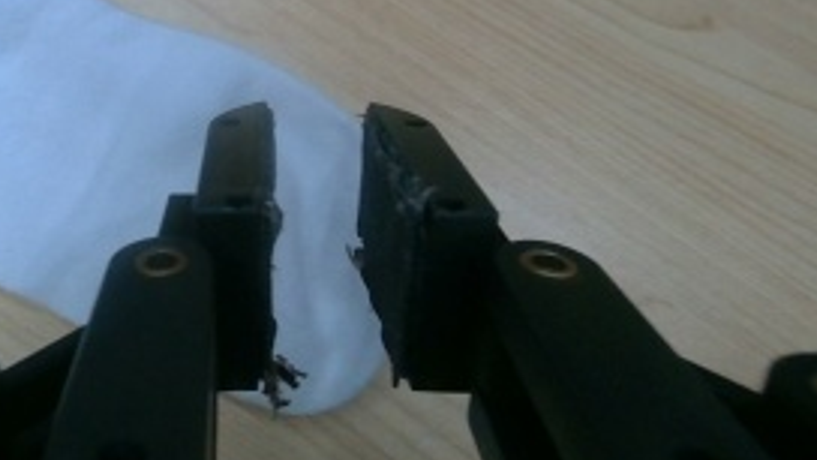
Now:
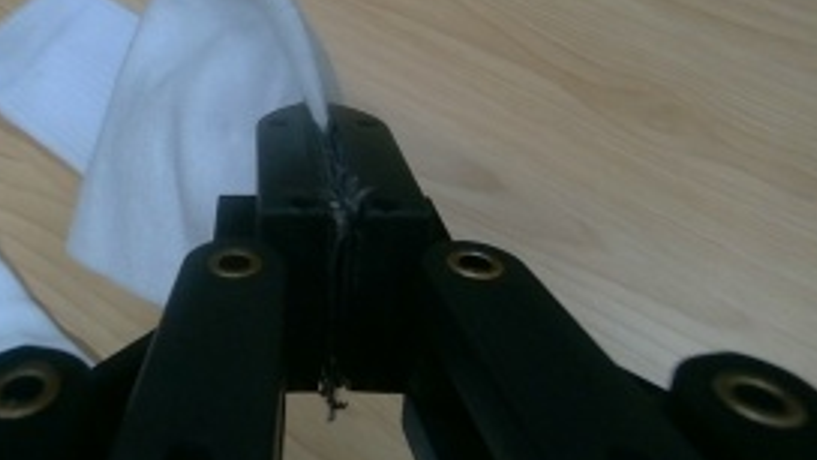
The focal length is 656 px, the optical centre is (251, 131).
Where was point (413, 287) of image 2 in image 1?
on the gripper
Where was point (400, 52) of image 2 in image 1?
out of view
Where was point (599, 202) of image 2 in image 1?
out of view
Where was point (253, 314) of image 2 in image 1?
on the gripper
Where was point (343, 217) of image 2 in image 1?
on the gripper
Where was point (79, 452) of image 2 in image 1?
on the gripper
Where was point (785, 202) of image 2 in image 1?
out of view
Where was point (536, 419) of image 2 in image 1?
on the gripper
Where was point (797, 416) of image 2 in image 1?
on the gripper
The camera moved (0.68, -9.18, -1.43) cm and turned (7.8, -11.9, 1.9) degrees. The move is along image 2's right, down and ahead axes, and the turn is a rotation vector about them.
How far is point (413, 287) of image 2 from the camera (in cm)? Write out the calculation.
In image 1: it moves with the camera, so can't triangulate
Depth by eye ≈ 7.6 cm
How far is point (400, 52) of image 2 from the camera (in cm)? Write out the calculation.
In image 1: out of view, so can't triangulate
Depth by eye ≈ 26.9 cm
